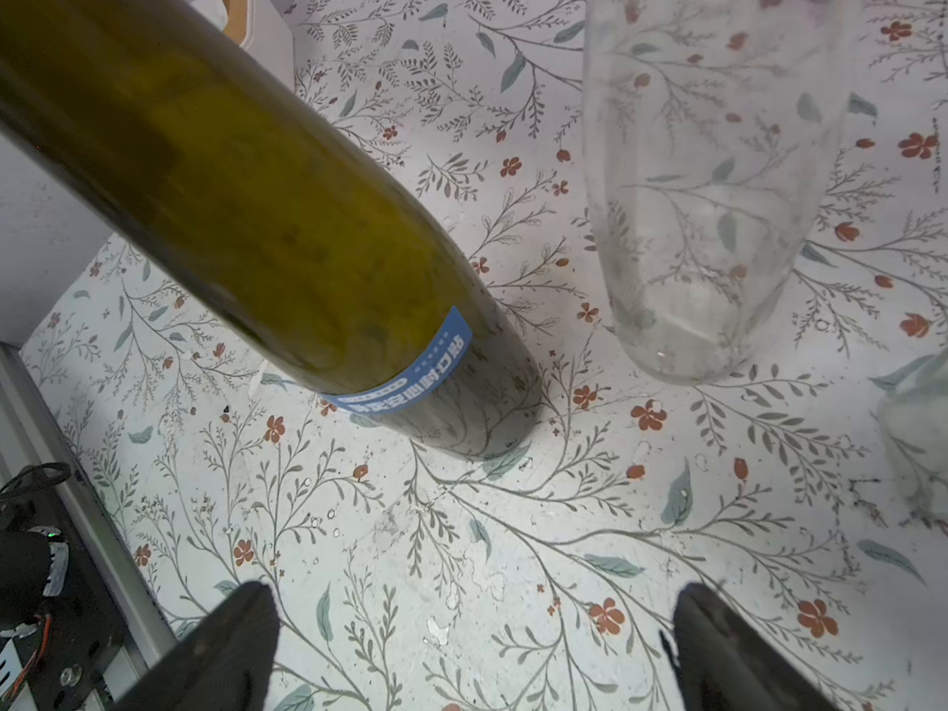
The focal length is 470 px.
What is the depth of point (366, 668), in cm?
26.3
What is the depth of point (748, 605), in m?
0.21
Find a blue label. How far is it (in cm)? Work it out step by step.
Position in the image: (415, 368)
Edges: (350, 412), (471, 330)
Apparent span = sqrt((471 - 350)^2 + (412 - 330)^2) = 146 px
True span: about 5.2 cm
Distance = focal length * true span / apparent span = 470 * 5.2 / 146 = 16.7 cm
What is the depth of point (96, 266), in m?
0.51
